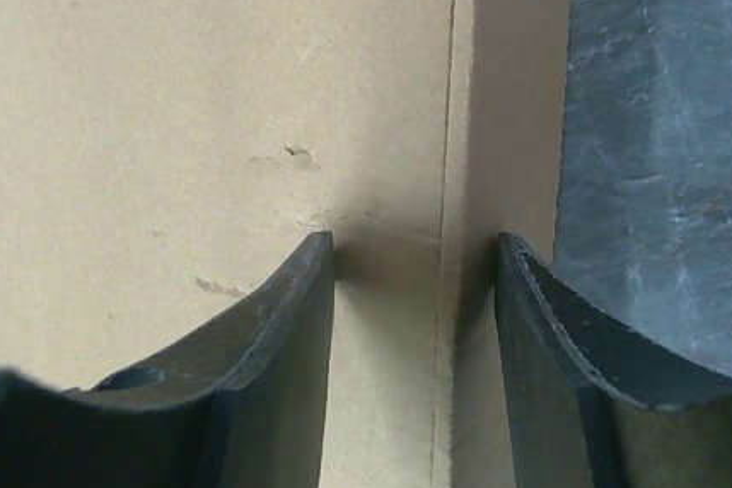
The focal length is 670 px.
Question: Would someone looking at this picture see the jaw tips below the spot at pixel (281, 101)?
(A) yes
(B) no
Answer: (A) yes

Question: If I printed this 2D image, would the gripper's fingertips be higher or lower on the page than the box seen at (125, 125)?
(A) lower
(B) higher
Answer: (A) lower

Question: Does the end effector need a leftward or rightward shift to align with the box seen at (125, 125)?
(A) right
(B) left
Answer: (B) left

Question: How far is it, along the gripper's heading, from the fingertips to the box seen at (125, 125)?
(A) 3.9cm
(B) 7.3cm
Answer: (A) 3.9cm

